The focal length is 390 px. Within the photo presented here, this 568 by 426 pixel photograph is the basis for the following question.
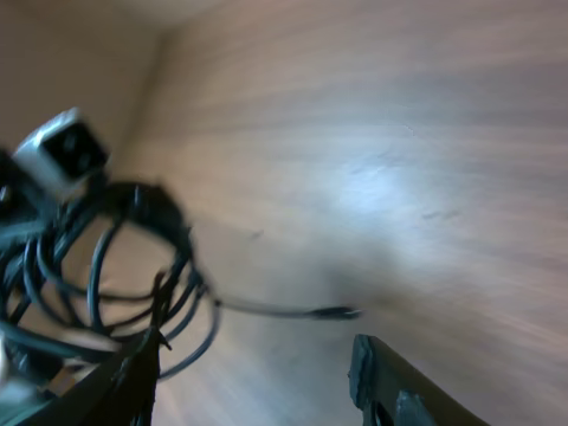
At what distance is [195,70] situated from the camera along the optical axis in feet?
2.413

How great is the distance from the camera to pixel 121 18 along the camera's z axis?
84.5 cm

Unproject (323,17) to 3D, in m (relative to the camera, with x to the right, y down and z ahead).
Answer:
(0.051, -0.256, 0.503)

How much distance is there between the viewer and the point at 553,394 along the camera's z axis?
0.249 m

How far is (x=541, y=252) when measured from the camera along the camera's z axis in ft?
0.894

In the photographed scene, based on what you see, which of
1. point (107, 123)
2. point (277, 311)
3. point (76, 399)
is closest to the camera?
point (76, 399)

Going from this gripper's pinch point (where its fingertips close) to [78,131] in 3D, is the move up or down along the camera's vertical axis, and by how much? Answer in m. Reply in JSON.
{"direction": "up", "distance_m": 0.098}

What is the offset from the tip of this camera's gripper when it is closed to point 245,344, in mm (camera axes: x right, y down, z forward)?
(-39, 121, 355)

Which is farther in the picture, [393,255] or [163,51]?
[163,51]

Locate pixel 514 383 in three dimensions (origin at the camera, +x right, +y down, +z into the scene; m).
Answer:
(0.153, 0.114, 0.264)

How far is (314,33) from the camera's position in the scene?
508 mm

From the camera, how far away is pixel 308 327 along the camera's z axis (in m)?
0.393

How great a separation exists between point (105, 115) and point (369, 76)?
0.678 meters

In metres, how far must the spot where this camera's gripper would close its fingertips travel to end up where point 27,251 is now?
0.198

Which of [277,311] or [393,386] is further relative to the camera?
[277,311]

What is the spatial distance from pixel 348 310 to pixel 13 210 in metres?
0.285

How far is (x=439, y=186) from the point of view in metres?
0.335

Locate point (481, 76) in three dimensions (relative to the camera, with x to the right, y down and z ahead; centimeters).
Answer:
(16.7, -11.6, 33.5)

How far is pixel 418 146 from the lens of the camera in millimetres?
360

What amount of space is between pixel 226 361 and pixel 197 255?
0.168 metres

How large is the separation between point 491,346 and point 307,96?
1.112 feet

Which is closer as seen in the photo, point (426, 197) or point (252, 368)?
point (426, 197)

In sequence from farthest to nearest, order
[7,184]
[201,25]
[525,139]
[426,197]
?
1. [201,25]
2. [426,197]
3. [525,139]
4. [7,184]

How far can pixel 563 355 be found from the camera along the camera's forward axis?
9.87 inches

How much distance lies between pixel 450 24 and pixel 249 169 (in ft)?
0.941

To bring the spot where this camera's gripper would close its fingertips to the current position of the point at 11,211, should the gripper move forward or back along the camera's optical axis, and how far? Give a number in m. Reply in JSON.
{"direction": "forward", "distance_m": 0.142}

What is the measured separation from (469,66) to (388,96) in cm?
7.7
